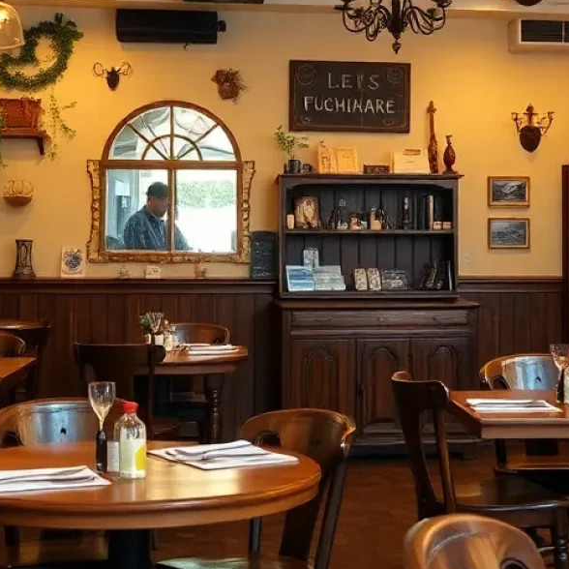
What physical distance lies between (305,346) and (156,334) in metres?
1.75

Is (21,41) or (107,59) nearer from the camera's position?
(21,41)

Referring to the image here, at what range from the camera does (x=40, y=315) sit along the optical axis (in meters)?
8.31

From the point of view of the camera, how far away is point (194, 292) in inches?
327

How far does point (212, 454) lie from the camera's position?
319cm

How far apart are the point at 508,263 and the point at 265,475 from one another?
20.0ft

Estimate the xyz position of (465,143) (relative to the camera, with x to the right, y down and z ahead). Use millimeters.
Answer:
(1505, -1168, 8564)

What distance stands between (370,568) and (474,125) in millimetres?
4566

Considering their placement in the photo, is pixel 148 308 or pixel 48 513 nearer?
pixel 48 513

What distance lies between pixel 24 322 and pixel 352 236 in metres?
2.62

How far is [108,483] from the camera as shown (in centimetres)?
283

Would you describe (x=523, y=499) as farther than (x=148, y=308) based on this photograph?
No

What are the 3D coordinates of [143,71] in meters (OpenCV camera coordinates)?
(-1.13, -1.71, 8.40)

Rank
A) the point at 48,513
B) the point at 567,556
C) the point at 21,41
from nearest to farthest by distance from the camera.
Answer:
1. the point at 48,513
2. the point at 567,556
3. the point at 21,41

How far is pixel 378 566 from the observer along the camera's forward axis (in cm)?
511

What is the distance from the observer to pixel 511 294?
8636mm

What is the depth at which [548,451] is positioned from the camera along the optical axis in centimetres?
576

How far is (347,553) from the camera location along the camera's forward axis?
5.34 metres

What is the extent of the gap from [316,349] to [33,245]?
2.49 m

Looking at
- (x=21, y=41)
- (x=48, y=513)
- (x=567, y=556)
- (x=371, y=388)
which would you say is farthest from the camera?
(x=371, y=388)

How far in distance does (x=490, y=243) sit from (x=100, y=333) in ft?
10.7

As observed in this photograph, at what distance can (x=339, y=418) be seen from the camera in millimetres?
3436

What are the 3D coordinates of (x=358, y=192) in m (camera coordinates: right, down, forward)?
(0.60, -0.75, 8.40)
